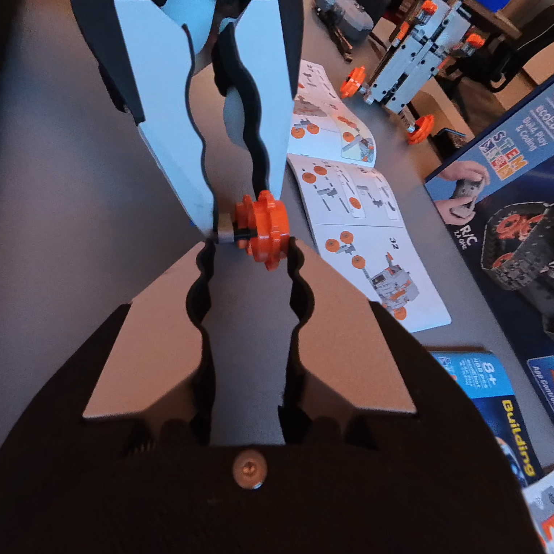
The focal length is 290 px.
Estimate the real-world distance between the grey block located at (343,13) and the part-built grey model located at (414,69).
Roughly 0.192 metres.

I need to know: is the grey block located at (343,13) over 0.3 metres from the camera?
Yep.

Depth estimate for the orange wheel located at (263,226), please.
Roughly 0.134 metres.

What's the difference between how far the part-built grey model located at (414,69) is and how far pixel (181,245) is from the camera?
Roughly 0.194 metres.

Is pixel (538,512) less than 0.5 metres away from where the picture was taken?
Yep.

